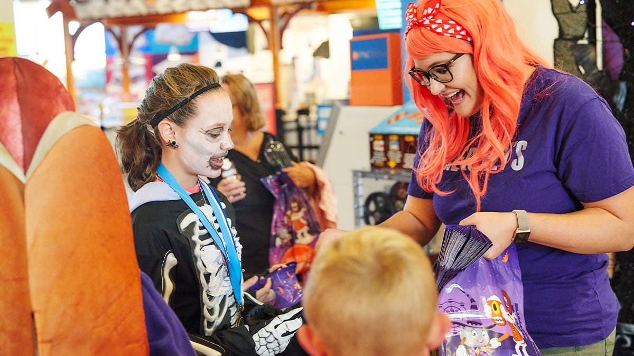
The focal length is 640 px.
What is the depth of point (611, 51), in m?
2.66
